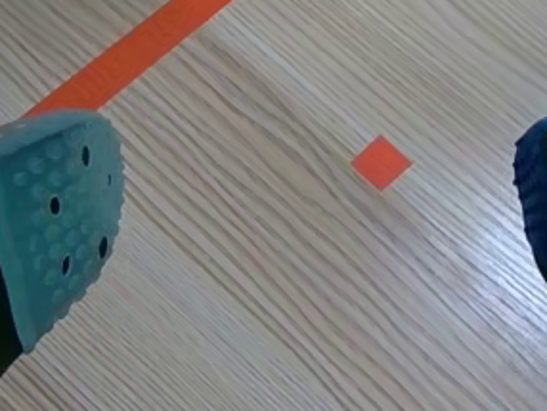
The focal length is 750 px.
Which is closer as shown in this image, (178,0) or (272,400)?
(272,400)

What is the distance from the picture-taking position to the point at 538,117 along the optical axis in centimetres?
33.5

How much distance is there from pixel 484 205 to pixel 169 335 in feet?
0.466

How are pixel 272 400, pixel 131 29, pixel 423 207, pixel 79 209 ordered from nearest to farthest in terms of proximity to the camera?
pixel 79 209
pixel 272 400
pixel 423 207
pixel 131 29

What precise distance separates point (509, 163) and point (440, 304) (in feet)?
0.238

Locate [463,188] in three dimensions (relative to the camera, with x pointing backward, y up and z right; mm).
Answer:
(-325, 7, 84)

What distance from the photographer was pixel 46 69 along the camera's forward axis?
344 mm

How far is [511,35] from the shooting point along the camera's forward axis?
1.141 ft

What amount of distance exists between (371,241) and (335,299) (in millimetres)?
29

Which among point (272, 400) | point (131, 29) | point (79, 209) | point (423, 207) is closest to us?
point (79, 209)

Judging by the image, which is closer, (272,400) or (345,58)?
(272,400)

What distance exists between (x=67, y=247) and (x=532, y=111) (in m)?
0.266

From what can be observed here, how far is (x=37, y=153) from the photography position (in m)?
0.113

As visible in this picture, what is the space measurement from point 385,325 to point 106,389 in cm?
11.0

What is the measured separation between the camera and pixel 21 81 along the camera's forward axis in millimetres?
342

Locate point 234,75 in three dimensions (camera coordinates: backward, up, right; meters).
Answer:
(-0.342, 0.059, -0.017)

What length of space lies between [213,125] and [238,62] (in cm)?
3.3

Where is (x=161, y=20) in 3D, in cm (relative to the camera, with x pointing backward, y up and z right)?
(-35.1, 8.6, -5.1)

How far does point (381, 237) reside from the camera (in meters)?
0.319

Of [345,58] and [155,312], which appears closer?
[155,312]

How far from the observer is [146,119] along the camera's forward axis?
1.104 ft

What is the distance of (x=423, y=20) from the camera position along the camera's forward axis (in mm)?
351

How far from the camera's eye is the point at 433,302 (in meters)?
0.311
